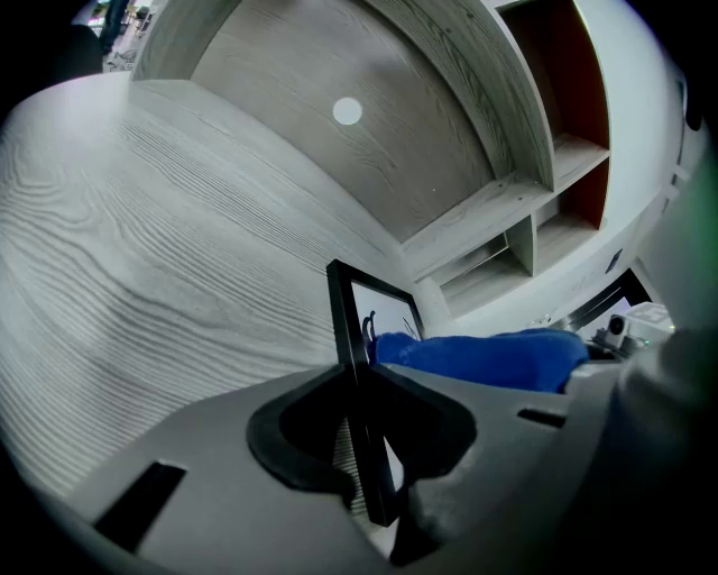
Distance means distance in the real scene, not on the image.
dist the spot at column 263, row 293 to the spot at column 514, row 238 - 56.9 cm
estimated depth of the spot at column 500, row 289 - 42.5 cm
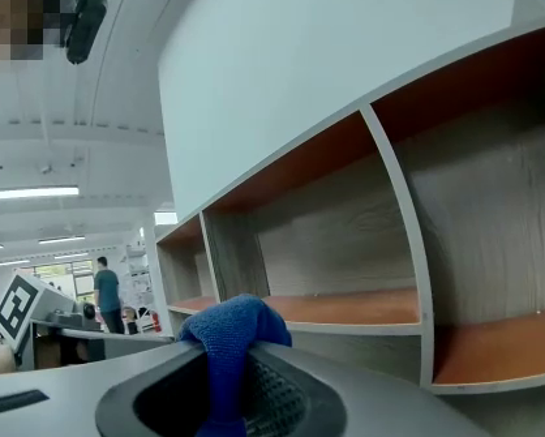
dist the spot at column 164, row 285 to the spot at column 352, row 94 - 67.0 cm
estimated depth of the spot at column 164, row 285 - 53.0 cm
